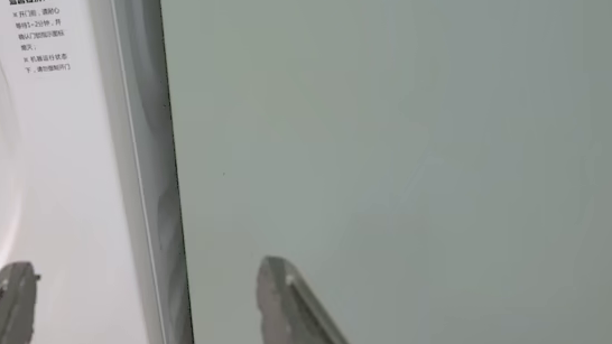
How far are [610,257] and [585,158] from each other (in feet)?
0.289

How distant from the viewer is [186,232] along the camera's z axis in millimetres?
391

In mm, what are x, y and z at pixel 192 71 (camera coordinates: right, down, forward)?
(-67, -61, 329)

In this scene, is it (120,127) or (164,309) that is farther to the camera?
(164,309)

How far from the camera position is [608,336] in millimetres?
482

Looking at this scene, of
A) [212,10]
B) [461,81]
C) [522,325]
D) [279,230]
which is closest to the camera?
[212,10]

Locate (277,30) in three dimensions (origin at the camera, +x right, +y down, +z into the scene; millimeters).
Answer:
(-17, -81, 326)

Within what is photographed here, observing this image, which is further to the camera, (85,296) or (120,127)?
(85,296)

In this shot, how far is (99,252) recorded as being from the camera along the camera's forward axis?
0.387 metres

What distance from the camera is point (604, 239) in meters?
0.431

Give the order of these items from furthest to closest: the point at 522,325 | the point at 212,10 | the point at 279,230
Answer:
the point at 522,325 → the point at 279,230 → the point at 212,10

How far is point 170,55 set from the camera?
32.2cm

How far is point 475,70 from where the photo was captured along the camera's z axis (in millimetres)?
355

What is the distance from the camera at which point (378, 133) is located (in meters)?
0.368

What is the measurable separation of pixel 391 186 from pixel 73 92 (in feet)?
0.709

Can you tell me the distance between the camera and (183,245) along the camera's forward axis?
1.388 ft

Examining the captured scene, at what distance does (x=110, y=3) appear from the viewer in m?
0.306

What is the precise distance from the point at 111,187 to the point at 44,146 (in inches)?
2.14

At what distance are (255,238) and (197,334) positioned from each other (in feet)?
0.363

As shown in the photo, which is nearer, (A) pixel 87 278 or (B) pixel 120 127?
(B) pixel 120 127

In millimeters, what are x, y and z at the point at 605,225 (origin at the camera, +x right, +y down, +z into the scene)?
(191, 37, 425)

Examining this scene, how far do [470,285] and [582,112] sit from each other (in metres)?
0.140
